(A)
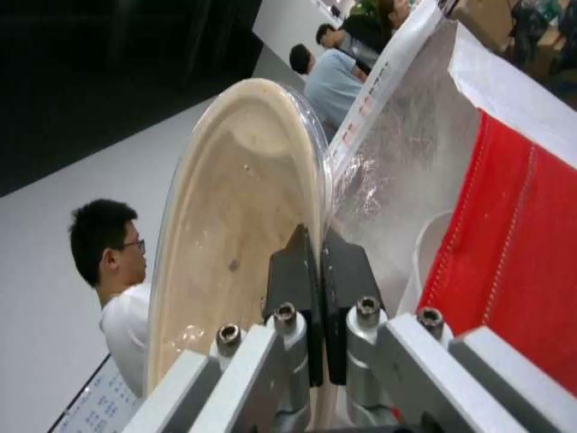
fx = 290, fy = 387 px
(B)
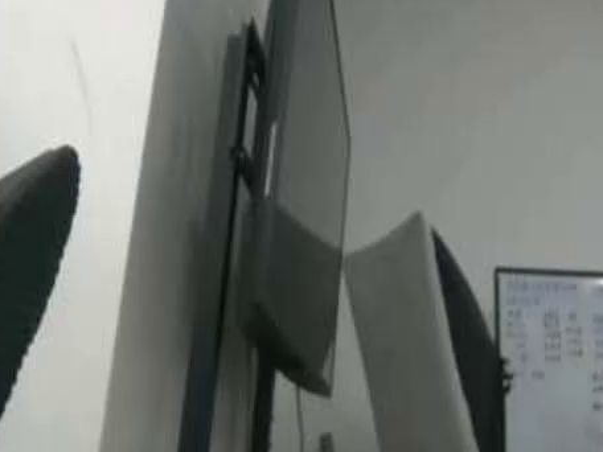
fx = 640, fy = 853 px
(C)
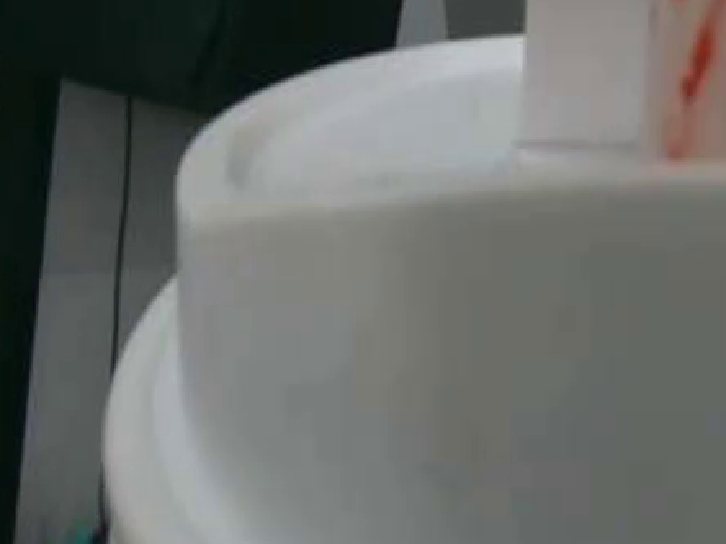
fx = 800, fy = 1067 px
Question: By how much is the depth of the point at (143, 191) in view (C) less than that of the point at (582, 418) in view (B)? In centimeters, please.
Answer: 162.7 centimeters

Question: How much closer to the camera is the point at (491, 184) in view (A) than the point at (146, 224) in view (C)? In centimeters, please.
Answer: 100.4 centimeters

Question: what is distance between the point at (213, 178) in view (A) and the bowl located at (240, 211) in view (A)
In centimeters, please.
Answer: 2.5 centimeters

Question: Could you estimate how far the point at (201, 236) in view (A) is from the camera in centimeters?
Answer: 20.9 centimeters

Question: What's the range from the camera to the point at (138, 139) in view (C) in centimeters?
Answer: 106.2 centimeters

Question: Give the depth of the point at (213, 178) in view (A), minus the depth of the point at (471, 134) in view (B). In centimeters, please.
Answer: -279.6 centimeters

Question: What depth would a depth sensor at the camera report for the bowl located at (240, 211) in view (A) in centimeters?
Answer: 20.2 centimeters

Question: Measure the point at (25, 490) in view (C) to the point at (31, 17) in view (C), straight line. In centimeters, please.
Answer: 46.2 centimeters

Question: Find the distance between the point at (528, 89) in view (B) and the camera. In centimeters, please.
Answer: 299.9 centimeters

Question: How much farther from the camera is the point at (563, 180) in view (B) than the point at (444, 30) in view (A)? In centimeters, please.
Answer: 263.4 centimeters

